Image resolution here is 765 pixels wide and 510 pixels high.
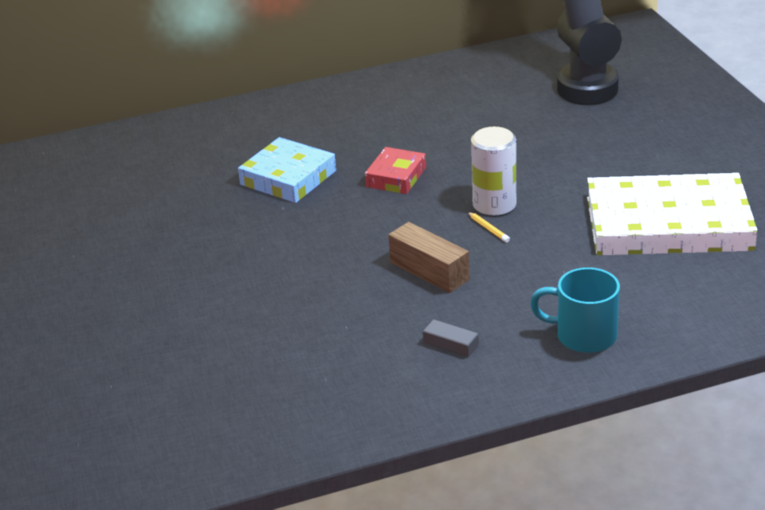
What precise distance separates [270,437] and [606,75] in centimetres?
98.9

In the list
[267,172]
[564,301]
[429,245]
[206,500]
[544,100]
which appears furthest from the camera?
[544,100]

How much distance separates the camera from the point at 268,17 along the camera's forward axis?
2488 mm

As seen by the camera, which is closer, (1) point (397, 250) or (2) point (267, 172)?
(1) point (397, 250)

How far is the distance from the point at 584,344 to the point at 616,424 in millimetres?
1108

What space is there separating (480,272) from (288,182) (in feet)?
1.175

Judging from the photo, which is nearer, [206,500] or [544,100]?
[206,500]

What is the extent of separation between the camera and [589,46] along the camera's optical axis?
2.386 m

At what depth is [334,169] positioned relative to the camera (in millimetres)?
2314

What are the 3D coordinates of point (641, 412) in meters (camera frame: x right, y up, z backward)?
(0.536, -0.325, -2.990)

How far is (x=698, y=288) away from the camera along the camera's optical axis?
200.8 cm

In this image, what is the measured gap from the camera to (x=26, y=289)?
2100mm

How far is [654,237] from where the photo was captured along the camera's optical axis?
6.783ft

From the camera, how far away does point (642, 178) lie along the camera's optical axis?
2186mm

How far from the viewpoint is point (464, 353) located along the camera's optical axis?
191.4 centimetres

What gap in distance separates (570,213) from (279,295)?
1.520 ft

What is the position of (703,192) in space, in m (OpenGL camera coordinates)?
(0.475, 0.093, -2.144)
